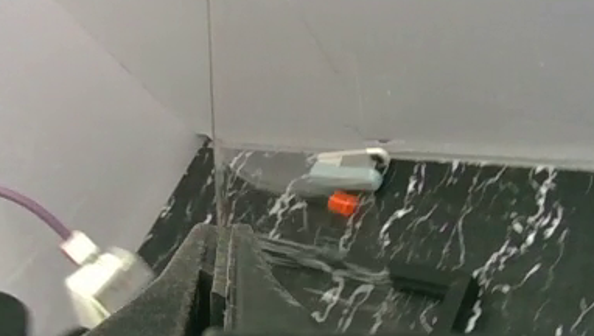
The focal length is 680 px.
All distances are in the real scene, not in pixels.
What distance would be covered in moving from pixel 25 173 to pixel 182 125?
0.294 metres

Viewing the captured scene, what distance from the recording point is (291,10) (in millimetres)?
761

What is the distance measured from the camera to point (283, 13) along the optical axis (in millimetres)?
771

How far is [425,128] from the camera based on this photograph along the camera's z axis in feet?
2.719

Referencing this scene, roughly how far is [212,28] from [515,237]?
1.460 ft

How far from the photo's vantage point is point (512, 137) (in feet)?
2.503

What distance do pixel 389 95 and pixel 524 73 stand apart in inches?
6.93

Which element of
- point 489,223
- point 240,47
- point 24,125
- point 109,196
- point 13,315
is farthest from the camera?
point 109,196

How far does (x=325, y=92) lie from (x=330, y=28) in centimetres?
12.7

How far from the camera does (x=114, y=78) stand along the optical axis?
3.470 feet

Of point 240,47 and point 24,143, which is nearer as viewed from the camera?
point 240,47

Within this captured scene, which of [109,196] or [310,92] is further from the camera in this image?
[109,196]

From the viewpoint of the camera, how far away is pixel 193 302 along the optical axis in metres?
0.095

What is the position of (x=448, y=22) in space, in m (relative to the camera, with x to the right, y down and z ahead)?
(0.147, -0.142, 0.665)

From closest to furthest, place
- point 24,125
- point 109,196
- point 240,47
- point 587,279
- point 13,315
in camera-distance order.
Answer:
point 13,315 → point 587,279 → point 240,47 → point 24,125 → point 109,196

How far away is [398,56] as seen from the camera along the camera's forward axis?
0.741 meters

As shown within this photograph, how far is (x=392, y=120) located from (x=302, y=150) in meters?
0.180

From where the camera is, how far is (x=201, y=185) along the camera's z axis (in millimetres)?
1075

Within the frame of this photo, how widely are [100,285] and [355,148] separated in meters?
0.555

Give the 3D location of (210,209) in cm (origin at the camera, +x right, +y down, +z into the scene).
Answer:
(-13.2, 6.2, 102.4)

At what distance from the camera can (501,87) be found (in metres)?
0.706

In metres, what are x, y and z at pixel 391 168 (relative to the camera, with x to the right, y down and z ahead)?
(0.118, 0.001, 0.864)
